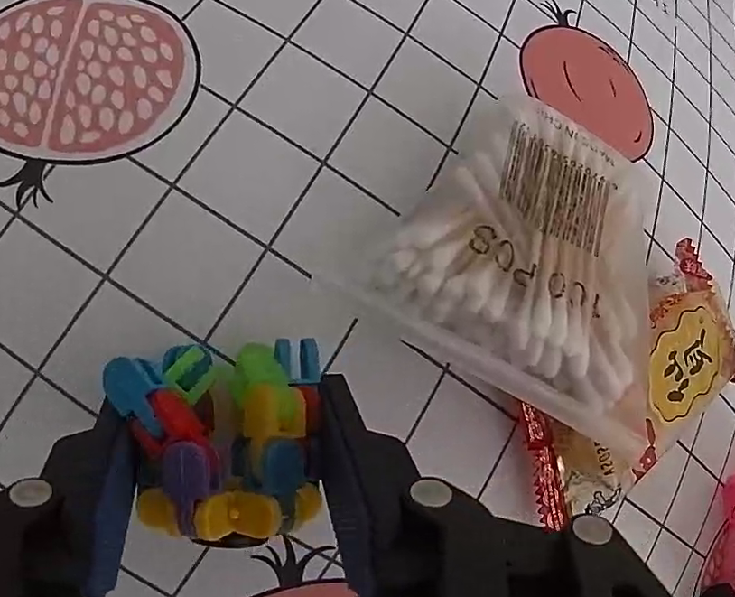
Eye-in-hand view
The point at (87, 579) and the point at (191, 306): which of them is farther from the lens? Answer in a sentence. Depth comparison of the point at (87, 579) and the point at (191, 306): the farther is the point at (191, 306).
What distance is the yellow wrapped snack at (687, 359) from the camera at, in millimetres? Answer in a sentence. The depth of the yellow wrapped snack at (687, 359) is 152 mm.
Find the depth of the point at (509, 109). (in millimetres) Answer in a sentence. The distance between the lens and the point at (509, 109) is 141 mm.
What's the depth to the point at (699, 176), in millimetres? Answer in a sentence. The camera is separated from the point at (699, 176) by 210 mm.
